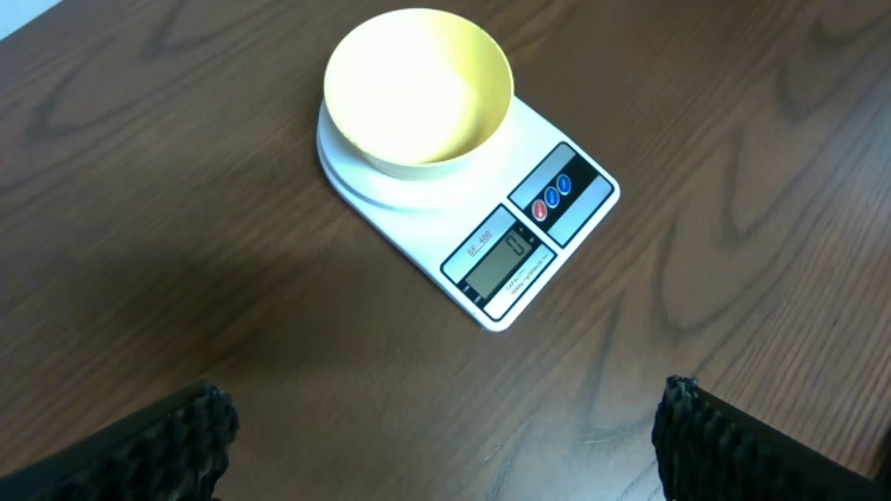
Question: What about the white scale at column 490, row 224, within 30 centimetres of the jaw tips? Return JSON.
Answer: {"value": true}

